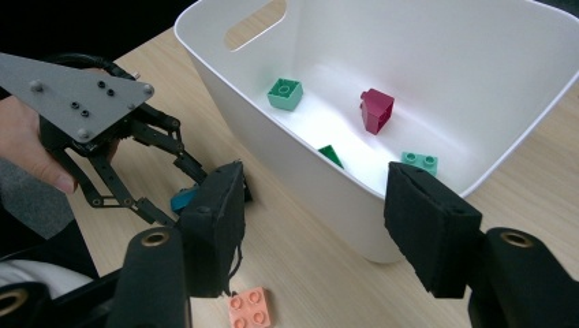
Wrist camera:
Input: What's the small teal brick at column 286, row 92's width? A rough figure will do.
Output: The small teal brick at column 286, row 92: about 4 cm.
